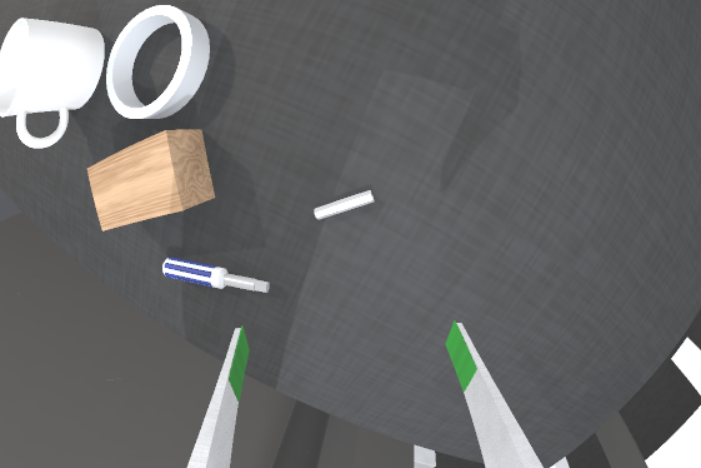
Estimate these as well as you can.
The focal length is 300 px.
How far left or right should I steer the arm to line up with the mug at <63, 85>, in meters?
The left-right offset of the mug at <63, 85> with respect to the end effector is 0.239m to the left.

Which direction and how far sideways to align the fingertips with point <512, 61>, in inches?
The side-to-side move that centers the gripper on point <512, 61> is 4.5in to the right.

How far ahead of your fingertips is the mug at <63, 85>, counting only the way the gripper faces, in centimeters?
The forward distance from the fingertips along the gripper's axis to the mug at <63, 85> is 13.1cm.

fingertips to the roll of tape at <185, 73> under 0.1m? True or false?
false

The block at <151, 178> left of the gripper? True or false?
true

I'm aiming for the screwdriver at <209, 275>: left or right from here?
To reach the screwdriver at <209, 275>, the hand has to go left.

